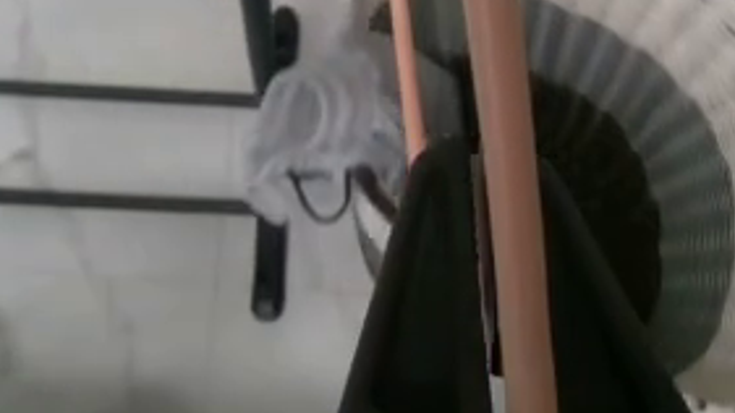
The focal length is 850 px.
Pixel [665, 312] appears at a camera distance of 35.4 in.
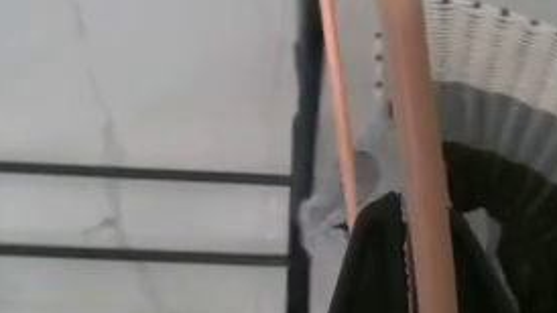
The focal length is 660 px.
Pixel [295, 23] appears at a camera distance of 51.3 in.
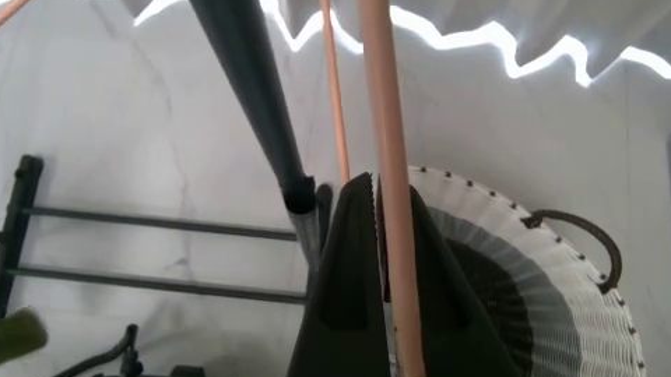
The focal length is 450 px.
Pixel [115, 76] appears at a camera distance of 46.9 in.
